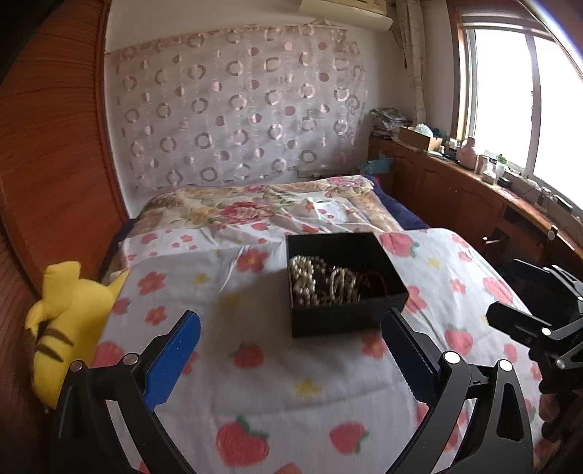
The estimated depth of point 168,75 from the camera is 123.1 centimeters.
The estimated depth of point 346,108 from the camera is 175.1 centimeters.
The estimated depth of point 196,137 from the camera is 163.9 centimeters.
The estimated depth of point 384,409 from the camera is 16.2 centimeters.
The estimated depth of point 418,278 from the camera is 31.0 centimeters.
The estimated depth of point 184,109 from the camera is 146.6 centimeters.
